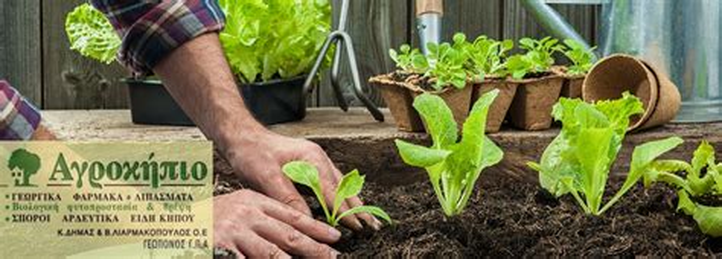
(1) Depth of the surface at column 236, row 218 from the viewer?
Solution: I'd say 1.93 m.
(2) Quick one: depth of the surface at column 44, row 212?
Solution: Roughly 1.99 m from the viewpoint.
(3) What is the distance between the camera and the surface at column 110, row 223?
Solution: That's 1.96 m.
